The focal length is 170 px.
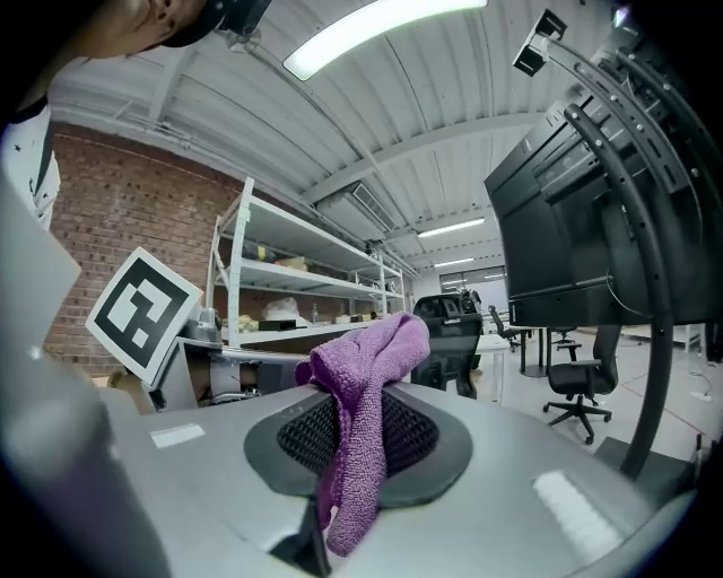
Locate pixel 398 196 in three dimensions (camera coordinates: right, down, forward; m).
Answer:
(0.563, -1.474, 2.409)

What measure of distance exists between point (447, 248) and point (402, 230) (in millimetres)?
1604

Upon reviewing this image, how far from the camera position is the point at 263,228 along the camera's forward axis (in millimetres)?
1244

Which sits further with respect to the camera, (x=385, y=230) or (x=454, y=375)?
(x=385, y=230)

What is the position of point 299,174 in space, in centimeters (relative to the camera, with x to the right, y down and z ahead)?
(-78.2, -149.7, 184.8)

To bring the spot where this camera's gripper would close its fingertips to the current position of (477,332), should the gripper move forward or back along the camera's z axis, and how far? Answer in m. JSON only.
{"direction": "forward", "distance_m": 0.786}

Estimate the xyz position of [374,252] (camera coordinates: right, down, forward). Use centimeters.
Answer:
(19.0, -59.5, 249.1)

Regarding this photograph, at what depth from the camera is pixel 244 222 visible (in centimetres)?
85.8

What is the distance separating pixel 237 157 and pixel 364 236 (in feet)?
7.500

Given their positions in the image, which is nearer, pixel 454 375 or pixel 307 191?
pixel 454 375

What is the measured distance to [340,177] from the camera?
185.4cm

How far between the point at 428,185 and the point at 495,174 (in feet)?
6.426

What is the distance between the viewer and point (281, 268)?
3.512 feet

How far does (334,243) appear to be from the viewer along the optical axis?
165.2 centimetres

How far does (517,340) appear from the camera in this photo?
3.081 metres

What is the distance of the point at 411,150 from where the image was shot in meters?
1.423

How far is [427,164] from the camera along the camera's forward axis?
5.871 ft

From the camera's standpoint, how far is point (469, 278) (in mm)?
4228

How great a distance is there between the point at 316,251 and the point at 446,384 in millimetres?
1721

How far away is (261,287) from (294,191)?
4.984ft

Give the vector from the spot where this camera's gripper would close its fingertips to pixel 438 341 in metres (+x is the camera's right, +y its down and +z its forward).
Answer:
(0.437, 0.222, 0.782)

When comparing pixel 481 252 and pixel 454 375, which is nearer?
pixel 454 375

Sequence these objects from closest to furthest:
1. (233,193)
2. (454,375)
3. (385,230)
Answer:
(454,375) < (233,193) < (385,230)

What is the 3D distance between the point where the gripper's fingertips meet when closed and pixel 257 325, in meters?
1.214

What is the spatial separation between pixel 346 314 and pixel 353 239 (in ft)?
4.348

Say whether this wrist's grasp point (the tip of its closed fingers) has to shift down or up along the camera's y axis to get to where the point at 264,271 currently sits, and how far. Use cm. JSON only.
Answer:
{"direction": "up", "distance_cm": 18.3}

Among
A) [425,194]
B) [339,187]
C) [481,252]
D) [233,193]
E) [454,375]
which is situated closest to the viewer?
[454,375]
